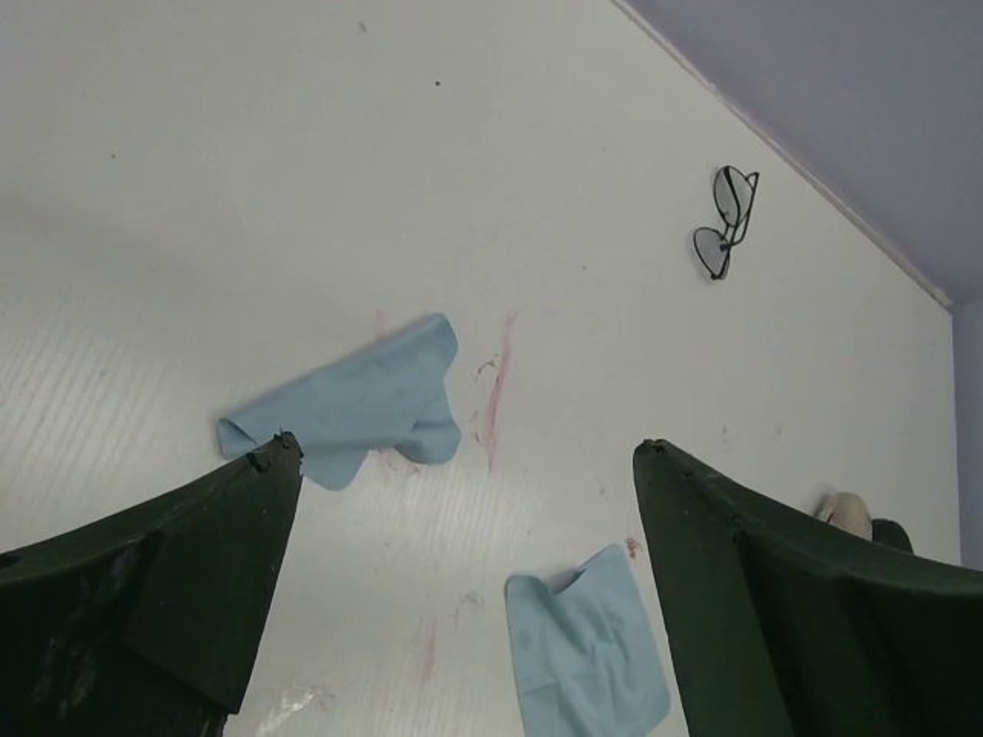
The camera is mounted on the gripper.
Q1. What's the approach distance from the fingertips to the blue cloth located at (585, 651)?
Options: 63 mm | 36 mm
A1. 36 mm

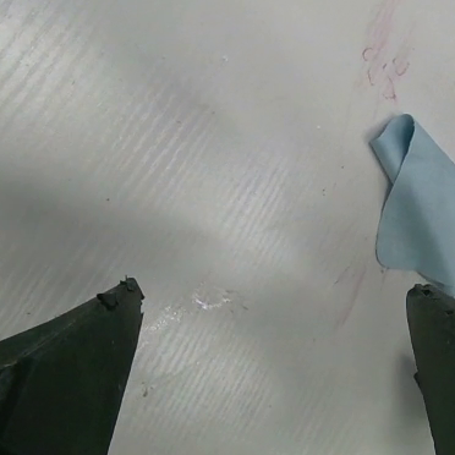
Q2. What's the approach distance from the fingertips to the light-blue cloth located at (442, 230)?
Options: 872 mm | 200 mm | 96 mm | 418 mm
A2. 96 mm

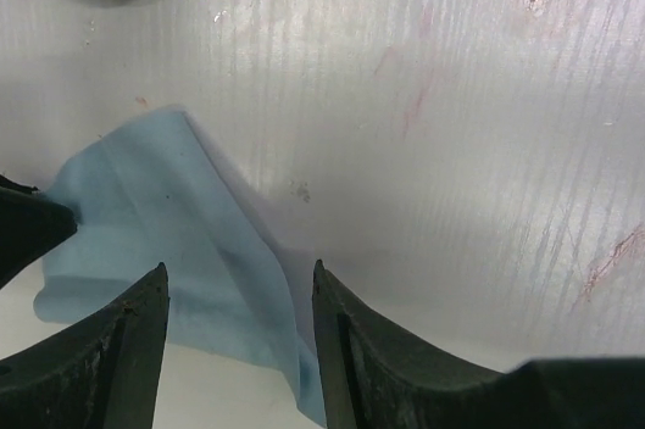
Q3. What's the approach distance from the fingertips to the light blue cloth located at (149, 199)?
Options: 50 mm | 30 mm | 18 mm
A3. 50 mm

